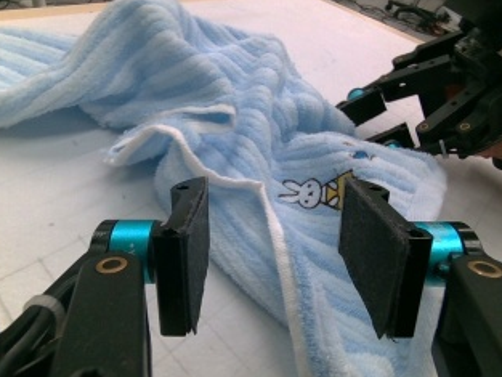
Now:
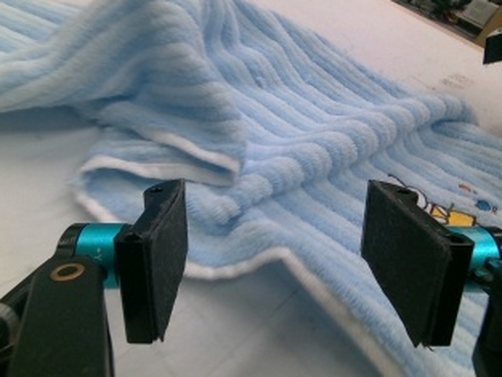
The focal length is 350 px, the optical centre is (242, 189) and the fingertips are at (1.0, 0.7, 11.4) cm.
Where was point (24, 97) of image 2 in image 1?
[54, 97]
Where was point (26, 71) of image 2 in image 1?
[52, 77]
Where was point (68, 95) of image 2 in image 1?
[86, 91]
